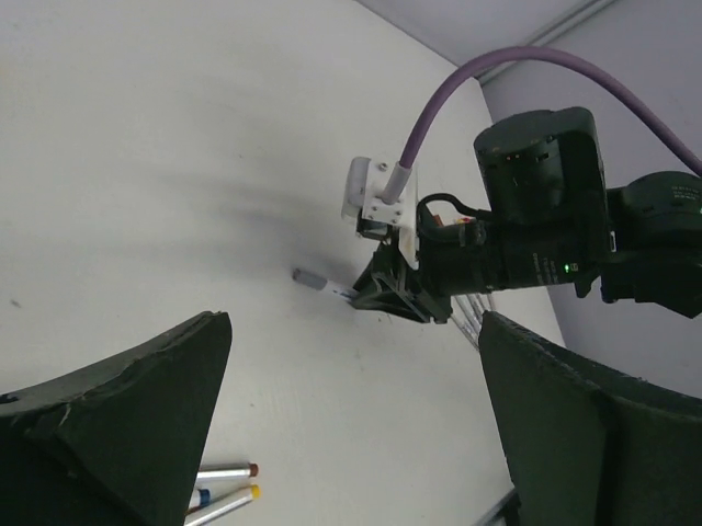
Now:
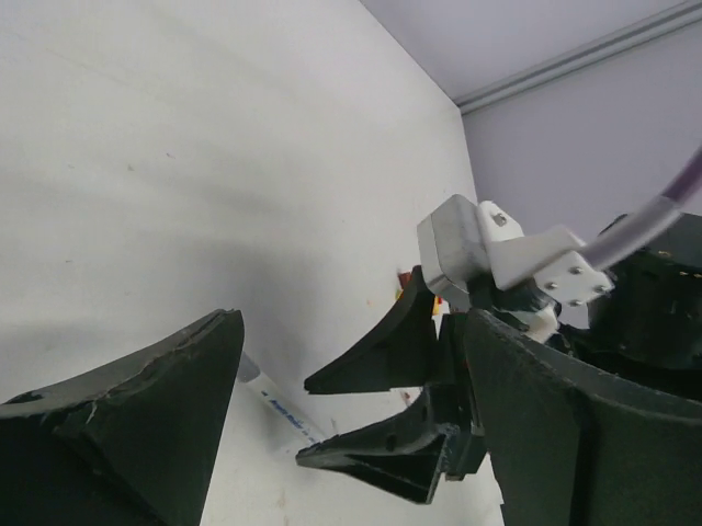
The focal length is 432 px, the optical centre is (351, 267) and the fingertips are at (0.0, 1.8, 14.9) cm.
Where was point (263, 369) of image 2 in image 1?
[330, 279]
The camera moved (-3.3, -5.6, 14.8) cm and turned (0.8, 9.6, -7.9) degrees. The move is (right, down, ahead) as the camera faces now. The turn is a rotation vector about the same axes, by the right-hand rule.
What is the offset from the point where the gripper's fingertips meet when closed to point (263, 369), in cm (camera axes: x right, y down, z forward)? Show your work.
Same point in image 1: (330, 279)
Lens distortion: small
With the camera's turn undone = (330, 279) rotated by (-0.8, -9.6, 7.9) degrees = (254, 277)
Parallax in y = 277 − 369 = -92 px
Pixels from centre = 277 − 267 = 10 px
Depth = (focal length × move down − pixels from centre × move ahead) ÷ parallax = (432 × (-5.6) − 10 × 14.8) ÷ (-92) = (-2419.2 − 148) ÷ (-92) = -2567.2 ÷ (-92) = 27.9 cm
Right of the camera = (x − centre x) × depth ÷ focal length = (263 − 351) × 27.9 ÷ 432 = -5.7 cm
Down from the camera = (y − centre y) × depth ÷ focal length = (369 − 267) × 27.9 ÷ 432 = 6.6 cm
From the fingertips = (right, down, depth) − fingertips = (-5.7, 6.6, 27.9) − (0.0, 1.8, 14.9) = (-5.7, 4.8, 13.0) cm
Would the fingertips close on that exact spot? no
